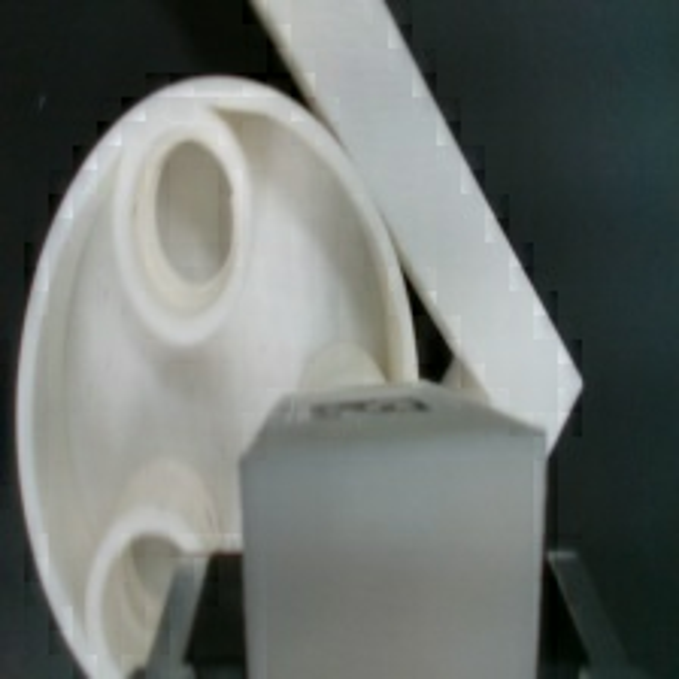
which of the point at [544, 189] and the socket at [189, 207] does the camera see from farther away point at [544, 189]
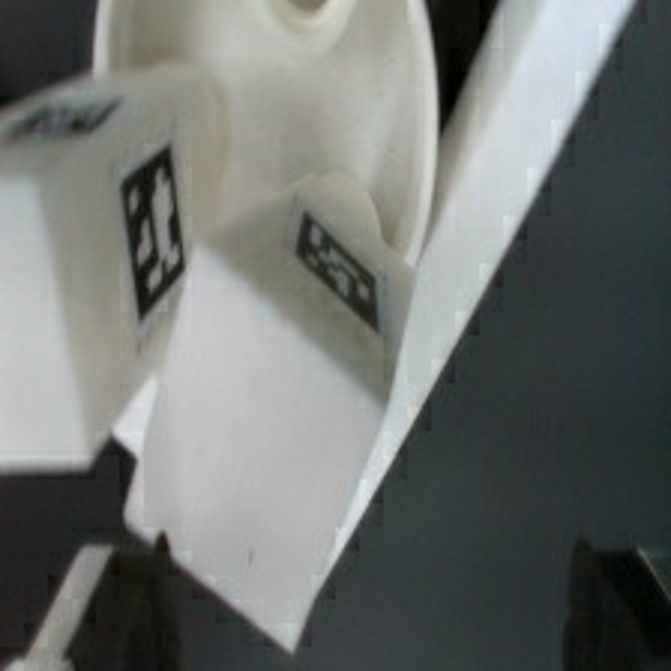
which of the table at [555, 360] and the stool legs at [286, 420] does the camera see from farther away table
